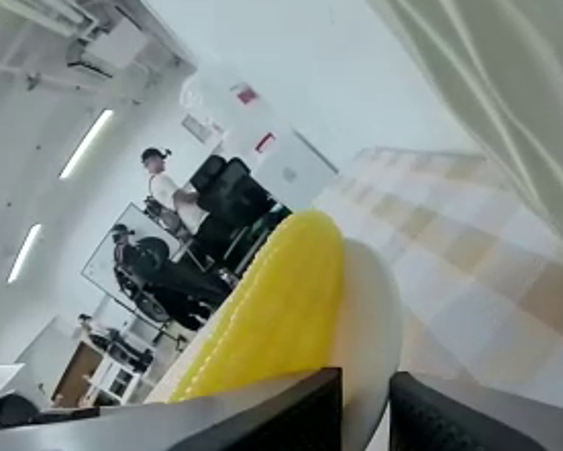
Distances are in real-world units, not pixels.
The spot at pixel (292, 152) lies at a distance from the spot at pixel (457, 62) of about 161.4 cm.
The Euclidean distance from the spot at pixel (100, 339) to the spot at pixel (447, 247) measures 545.2 cm.
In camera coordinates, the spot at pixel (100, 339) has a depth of 446.6 cm.
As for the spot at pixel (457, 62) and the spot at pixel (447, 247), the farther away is the spot at pixel (447, 247).
